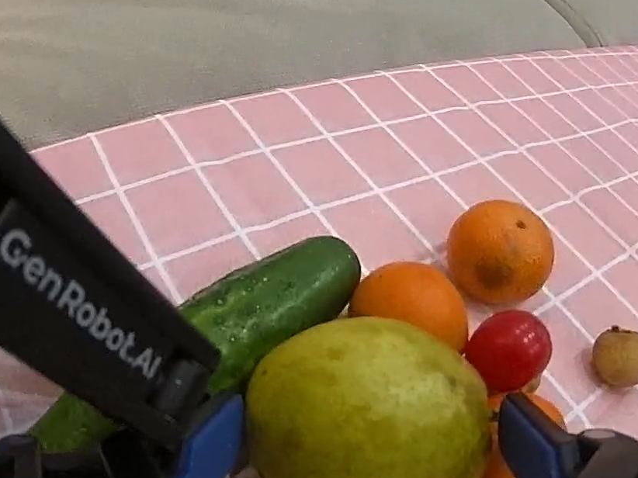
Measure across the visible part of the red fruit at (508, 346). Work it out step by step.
Actual span ≈ 2.6 cm
Edge pixels: (489, 318), (532, 380)
Apparent span = √((532 - 489)² + (380 - 318)²) = 75 px
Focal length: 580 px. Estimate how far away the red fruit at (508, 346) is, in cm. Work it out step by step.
Distance = focal length × actual span / apparent span = 580 × 2.6 / 75 = 20.1 cm
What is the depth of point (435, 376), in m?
0.14
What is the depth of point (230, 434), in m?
0.12
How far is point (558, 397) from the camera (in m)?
0.23
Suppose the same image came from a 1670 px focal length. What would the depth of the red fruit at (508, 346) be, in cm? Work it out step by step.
Distance = focal length × actual span / apparent span = 1670 × 2.6 / 75 = 57.9 cm
